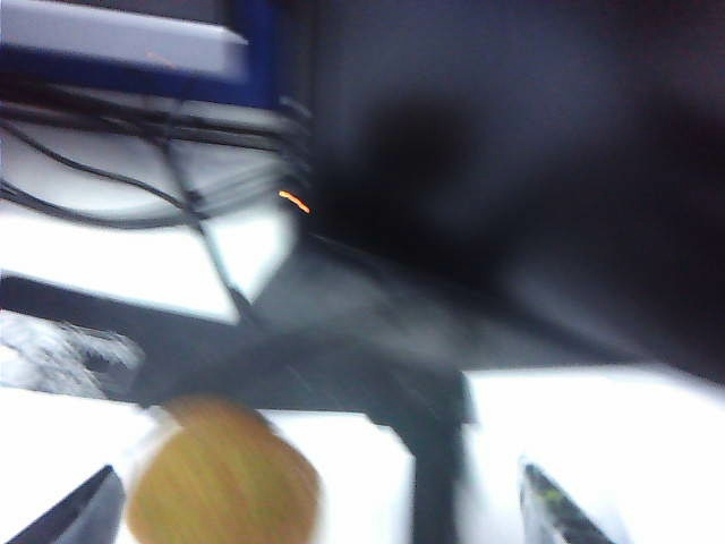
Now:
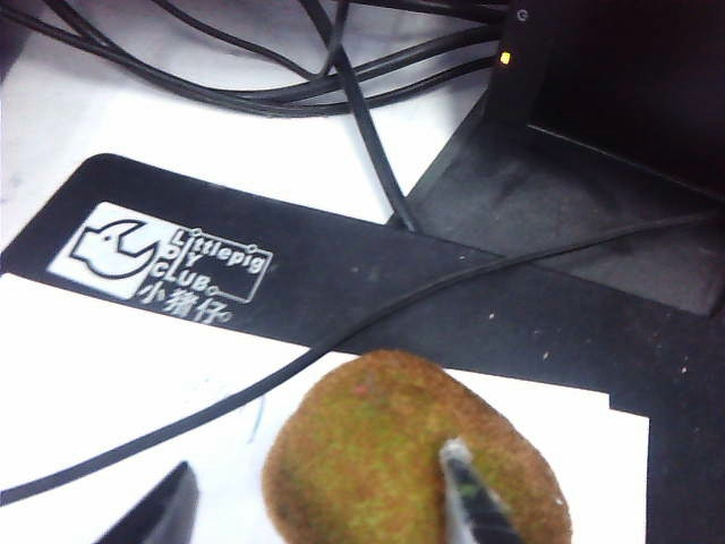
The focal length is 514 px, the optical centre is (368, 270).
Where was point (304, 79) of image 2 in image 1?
[160, 200]
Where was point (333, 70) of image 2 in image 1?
[184, 192]
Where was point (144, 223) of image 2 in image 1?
[29, 324]
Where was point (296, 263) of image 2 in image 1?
[149, 346]
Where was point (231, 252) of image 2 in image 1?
[100, 340]
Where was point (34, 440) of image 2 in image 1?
out of view
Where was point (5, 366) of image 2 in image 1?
out of view
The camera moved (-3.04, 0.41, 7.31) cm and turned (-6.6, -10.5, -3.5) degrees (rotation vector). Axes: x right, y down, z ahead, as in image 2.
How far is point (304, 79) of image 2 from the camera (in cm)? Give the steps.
Match in image 1: (160, 200)
Lens distortion: small
Corrected for the turn = (160, 200) rotated by (6.6, 10.5, 3.5) degrees = (266, 134)
Disparity in y = 134 - 79 = 55 px
Pixels from centre = 134 - 270 = -136 px
Depth = (focal length × move down - pixels from centre × move ahead) / disparity = (514 × 0.41 - (-136) × 7.31) / 55 = (210.74 - (-994.16)) / 55 = 1204.9 / 55 = 21.9 cm
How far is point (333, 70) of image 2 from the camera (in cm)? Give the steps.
Match in image 1: (184, 192)
Lens distortion: small
Corrected for the turn = (184, 192) rotated by (6.6, 10.5, 3.5) degrees = (288, 127)
Disparity in y = 127 - 70 = 57 px
Pixels from centre = 127 - 270 = -143 px
Depth = (focal length × move down - pixels from centre × move ahead) / disparity = (514 × 0.41 - (-143) × 7.31) / 57 = (210.74 - (-1045.33)) / 57 = 1256.07 / 57 = 22.0 cm
